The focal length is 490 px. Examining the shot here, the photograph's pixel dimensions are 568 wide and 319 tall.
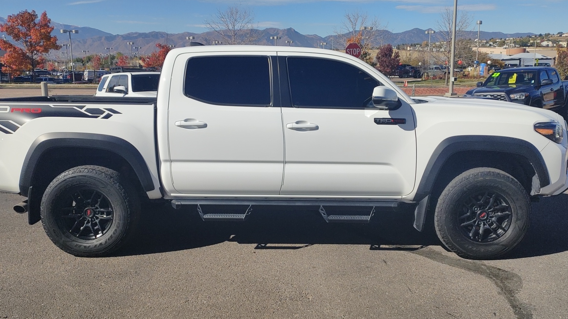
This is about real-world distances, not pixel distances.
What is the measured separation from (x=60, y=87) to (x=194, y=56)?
130 ft

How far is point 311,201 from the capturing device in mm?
4651

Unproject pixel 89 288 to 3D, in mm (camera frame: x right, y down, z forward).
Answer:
(-1593, 1056, 4014)

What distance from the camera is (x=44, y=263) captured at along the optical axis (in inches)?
177

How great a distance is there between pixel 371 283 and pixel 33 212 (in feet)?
10.5

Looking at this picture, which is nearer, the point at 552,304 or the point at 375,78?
the point at 552,304

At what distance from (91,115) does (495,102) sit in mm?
4065

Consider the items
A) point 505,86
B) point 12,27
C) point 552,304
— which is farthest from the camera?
point 12,27

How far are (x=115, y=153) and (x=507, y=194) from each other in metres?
3.62

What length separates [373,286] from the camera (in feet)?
13.5

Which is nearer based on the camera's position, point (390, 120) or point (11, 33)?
point (390, 120)

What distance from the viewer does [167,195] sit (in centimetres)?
467

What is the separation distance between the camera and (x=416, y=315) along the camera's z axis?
3645 millimetres

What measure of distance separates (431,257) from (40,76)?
197ft

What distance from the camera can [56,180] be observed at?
4.51 m

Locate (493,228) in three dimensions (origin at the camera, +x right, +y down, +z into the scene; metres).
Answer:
(1.97, 0.65, 4.70)

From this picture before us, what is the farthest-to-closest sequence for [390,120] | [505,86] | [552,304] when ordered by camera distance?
[505,86] > [390,120] > [552,304]

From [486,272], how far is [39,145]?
4180mm

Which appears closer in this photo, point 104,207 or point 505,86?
point 104,207

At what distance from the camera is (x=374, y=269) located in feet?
14.7

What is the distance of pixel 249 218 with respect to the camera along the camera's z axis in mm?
6105

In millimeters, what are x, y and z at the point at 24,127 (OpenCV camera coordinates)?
(-2371, -297, 4461)

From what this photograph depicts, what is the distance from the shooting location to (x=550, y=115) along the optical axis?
4793mm
